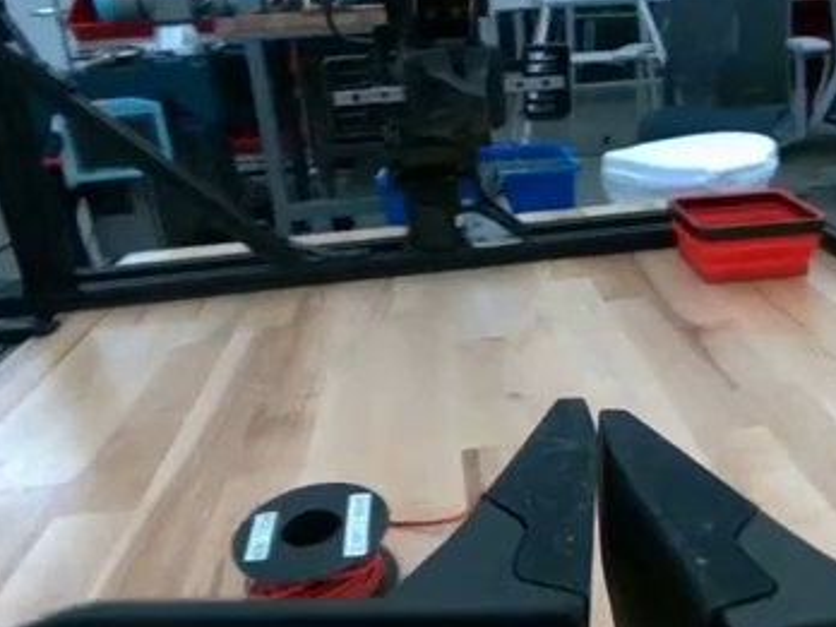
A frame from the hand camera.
(1) Do we move right or left to line up with the spool at column 308, row 553?
Solution: left
(2) After a 0.08 metres push forward along its pointing axis, is the end effector still shy of the spool at column 308, row 553? Answer yes or no.
Solution: yes
